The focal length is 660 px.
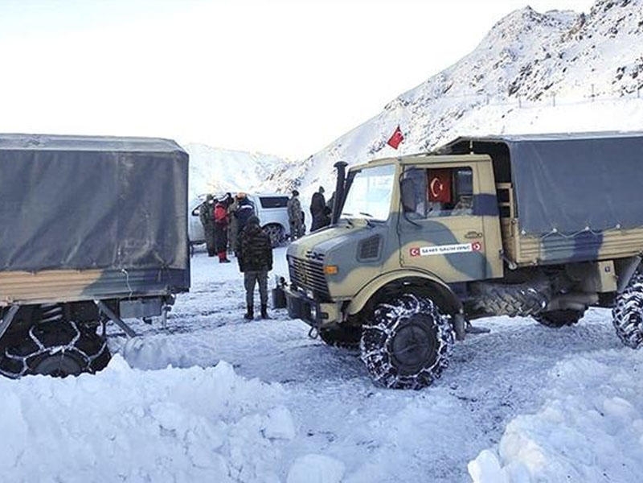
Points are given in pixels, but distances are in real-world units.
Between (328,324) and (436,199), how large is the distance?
1.77m

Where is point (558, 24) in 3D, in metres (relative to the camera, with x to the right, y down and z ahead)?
(28.58, -26.15, 79.94)

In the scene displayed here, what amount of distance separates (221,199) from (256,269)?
872 centimetres

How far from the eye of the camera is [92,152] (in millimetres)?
6703

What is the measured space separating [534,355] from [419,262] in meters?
2.06

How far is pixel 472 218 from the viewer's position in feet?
23.5

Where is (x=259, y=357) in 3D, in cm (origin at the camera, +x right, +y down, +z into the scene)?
(-77, 143, 823)

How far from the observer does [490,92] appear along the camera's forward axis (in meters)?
63.5

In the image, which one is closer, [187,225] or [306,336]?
[187,225]

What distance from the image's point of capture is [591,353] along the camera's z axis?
7414 mm

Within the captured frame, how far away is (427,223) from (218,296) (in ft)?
20.9

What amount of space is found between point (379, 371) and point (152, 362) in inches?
118

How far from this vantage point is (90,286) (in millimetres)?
6605

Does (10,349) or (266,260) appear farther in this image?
(266,260)

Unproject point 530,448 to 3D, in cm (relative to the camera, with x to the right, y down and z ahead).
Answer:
(135, 134, 428)

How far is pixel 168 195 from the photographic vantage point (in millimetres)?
6977

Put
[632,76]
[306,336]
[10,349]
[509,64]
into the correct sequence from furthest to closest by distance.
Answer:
[509,64] > [632,76] > [306,336] > [10,349]

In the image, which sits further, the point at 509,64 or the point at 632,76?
the point at 509,64

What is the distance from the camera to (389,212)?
22.7ft

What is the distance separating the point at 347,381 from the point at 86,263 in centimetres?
294

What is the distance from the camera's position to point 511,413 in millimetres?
5938

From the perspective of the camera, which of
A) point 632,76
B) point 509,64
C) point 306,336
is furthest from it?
point 509,64

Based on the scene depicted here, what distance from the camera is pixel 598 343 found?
8.28 metres
